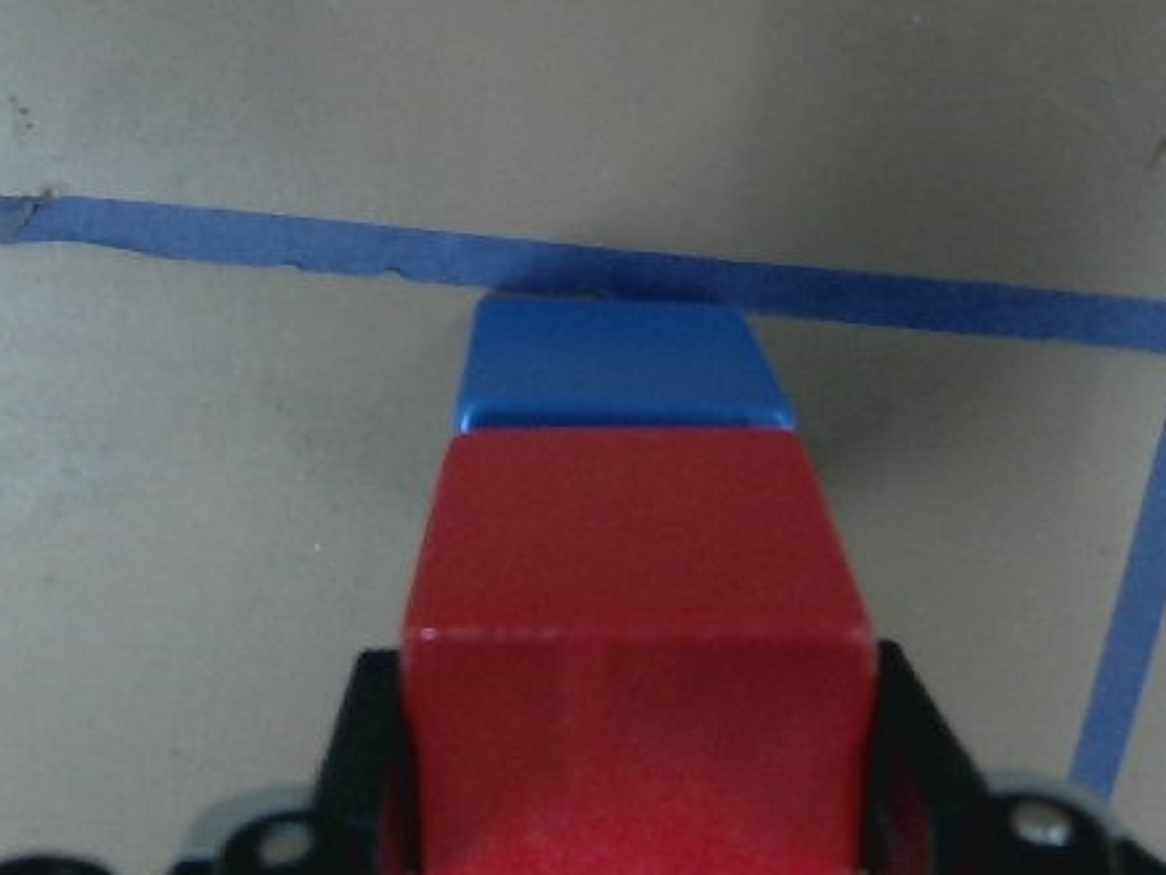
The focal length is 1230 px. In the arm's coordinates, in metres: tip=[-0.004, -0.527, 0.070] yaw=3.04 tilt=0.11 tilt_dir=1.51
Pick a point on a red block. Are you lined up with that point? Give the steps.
Red block: pixel (642, 640)
Spot straight below the gripper: (624, 715)
Error right in the picture: about 0.000 m
Error up in the picture: about 0.027 m
Picture right, in the arm's axes = (cos(yaw), sin(yaw)) = (cos(3.04), sin(3.04)) = (-0.995, 0.101)
Picture up, in the arm's axes = (-sin(yaw), cos(yaw)) = (-0.101, -0.995)
Move = error right * picture right + error up * picture up = 0.000 * (-0.995, 0.101) + 0.027 * (-0.101, -0.995) = (-0.003, -0.027) m
Target = tip + move = (-0.004, -0.527) + (-0.003, -0.027) = (-0.007, -0.554) m
Length of the move = sqrt((-0.003)^2 + (-0.027)^2) = 0.027 m
Lined up (within 0.02 m)? 0.027 >= 0.02, so no
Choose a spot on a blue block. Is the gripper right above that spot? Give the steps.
Blue block: pixel (555, 361)
Spot straight below the gripper: (624, 715)
Error right in the picture: about -0.008 m
Error up in the picture: about 0.036 m
Picture right, in the arm's axes = (cos(yaw), sin(yaw)) = (cos(3.04), sin(3.04)) = (-0.995, 0.101)
Picture up, in the arm's axes = (-sin(yaw), cos(yaw)) = (-0.101, -0.995)
Move = error right * picture right + error up * picture up = -0.008 * (-0.995, 0.101) + 0.036 * (-0.101, -0.995) = (0.004, -0.037) m
Target = tip + move = (-0.004, -0.527) + (0.004, -0.037) = (0.000, -0.564) m
Length of the move = sqrt(0.004^2 + (-0.037)^2) = 0.037 m
Lined up (within 0.02 m)? 0.037 >= 0.02, so no
